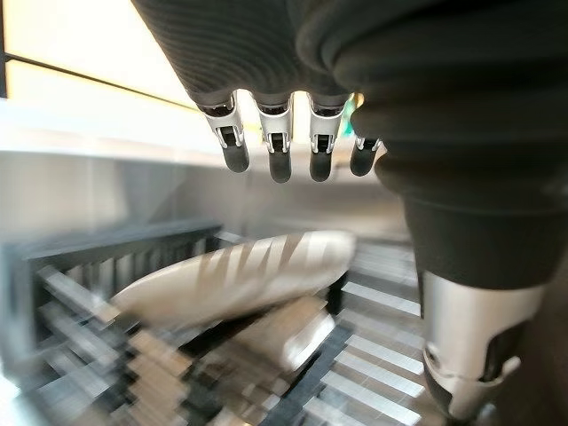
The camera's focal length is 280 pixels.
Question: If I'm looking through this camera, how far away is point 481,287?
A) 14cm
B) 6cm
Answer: B

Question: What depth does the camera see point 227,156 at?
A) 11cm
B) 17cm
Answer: B

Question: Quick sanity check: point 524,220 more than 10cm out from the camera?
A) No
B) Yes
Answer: A

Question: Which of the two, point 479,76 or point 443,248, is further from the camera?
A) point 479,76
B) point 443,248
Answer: B

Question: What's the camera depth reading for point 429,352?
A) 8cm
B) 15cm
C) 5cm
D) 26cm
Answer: A

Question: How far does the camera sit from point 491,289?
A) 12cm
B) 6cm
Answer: B

